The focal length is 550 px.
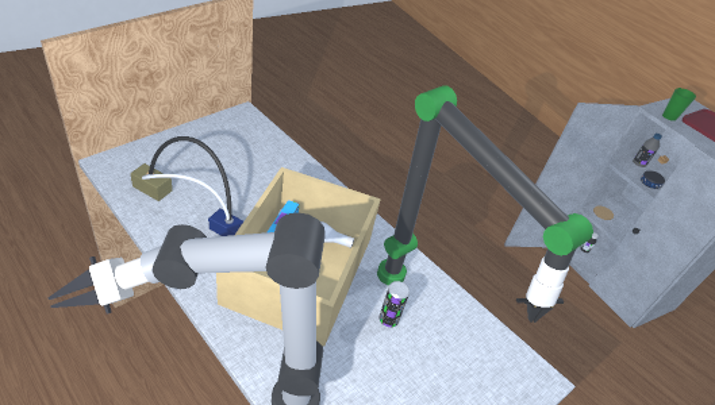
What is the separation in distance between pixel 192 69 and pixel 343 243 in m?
0.804

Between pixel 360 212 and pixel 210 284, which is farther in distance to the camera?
pixel 360 212

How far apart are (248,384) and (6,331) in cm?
145.2

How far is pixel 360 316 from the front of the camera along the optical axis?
56.74 inches

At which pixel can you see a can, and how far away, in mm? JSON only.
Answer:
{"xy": [393, 304], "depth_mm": 1361}

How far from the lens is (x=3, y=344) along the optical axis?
2.043 metres

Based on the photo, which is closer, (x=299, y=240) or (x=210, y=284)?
(x=299, y=240)

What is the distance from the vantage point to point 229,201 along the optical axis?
1526mm

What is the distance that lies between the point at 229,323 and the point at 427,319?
0.523 meters

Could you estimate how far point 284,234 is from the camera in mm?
855

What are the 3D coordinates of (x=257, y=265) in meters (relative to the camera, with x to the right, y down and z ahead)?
(-0.165, 0.104, 0.889)

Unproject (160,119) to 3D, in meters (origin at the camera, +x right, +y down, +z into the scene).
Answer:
(-0.681, -0.289, 1.835)

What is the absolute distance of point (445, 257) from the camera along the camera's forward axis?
2784 mm

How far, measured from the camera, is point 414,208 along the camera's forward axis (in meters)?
1.356

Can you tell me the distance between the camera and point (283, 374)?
107.9cm

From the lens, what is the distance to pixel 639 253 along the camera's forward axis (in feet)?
8.232

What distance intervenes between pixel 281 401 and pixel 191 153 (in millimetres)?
952
